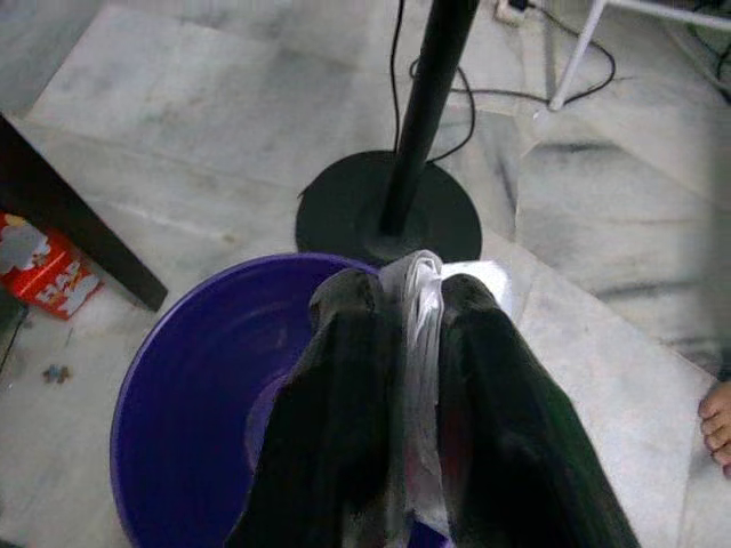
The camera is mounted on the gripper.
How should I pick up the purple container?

Grip it by its rim.

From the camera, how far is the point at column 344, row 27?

approximately 87.8cm

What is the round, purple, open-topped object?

A bin or tub.

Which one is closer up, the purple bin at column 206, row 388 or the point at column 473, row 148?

the purple bin at column 206, row 388

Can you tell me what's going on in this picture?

Dark gripper fingers hold a crumpled whitish, plastic-like item near a round purple bin on a marble-look floor, with a black stand, cables, a red patterned item and someone's toes also in view.

